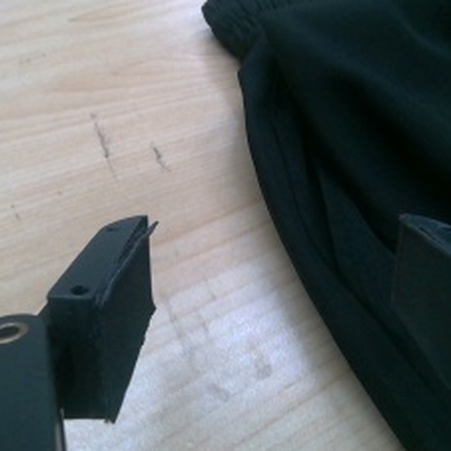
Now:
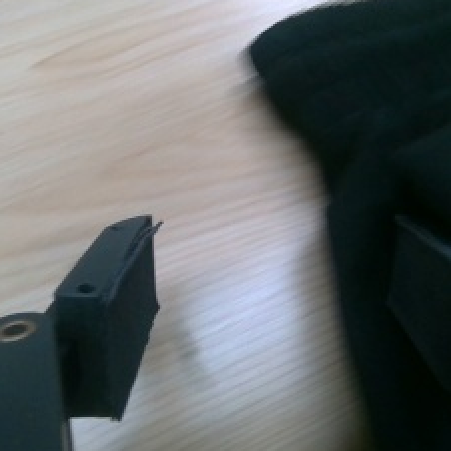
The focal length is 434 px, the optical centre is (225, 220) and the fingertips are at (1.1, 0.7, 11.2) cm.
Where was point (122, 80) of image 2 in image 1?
[126, 28]
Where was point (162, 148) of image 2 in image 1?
[148, 62]
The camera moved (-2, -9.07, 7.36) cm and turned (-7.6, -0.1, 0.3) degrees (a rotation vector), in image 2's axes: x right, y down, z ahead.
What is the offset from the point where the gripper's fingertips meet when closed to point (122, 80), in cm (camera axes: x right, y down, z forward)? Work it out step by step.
Match in image 1: (126, 28)
Lens distortion: small
Corrected for the turn = (126, 28) rotated by (7.6, 0.1, -0.3) degrees = (118, -45)
Parallax in y = -45 − 80 = -125 px
Pixels from centre = -45 − 220 = -265 px
Depth = (focal length × move down − pixels from centre × move ahead) / parallax = (434 × (-9.07) − (-265) × 7.36) / (-125) = (-3936.38 − (-1950.4)) / (-125) = -1985.98 / (-125) = 15.9 cm
Right of the camera = (x − centre x) × depth / focal length = (122 − 225) × 15.9 / 434 = -3.8 cm
Down from the camera = (y − centre y) × depth / focal length = (80 − 220) × 15.9 / 434 = -5.1 cm
From the fingertips = (right, down, depth) − fingertips = (-3.8, -5.1, 15.9) − (1.1, 0.7, 11.2) = (-4.9, -5.8, 4.7) cm
Between the fingers? no
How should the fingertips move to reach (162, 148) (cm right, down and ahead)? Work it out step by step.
Match in image 1: (148, 62)
Lens distortion: small
Corrected for the turn = (148, 62) rotated by (7.6, 0.1, -0.3) degrees = (143, -6)
Parallax in y = -6 − 148 = -154 px
Pixels from centre = -6 − 220 = -226 px
Depth = (focal length × move down − pixels from centre × move ahead) / parallax = (434 × (-9.07) − (-226) × 7.36) / (-154) = (-3936.38 − (-1663.36)) / (-154) = -2273.02 / (-154) = 14.8 cm
Right of the camera = (x − centre x) × depth / focal length = (162 − 225) × 14.8 / 434 = -2.1 cm
Down from the camera = (y − centre y) × depth / focal length = (148 − 220) × 14.8 / 434 = -2.5 cm
From the fingertips = (right, down, depth) − fingertips = (-2.1, -2.5, 14.8) − (1.1, 0.7, 11.2) = (-3.2, -3.2, 3.6) cm
Between the fingers? no
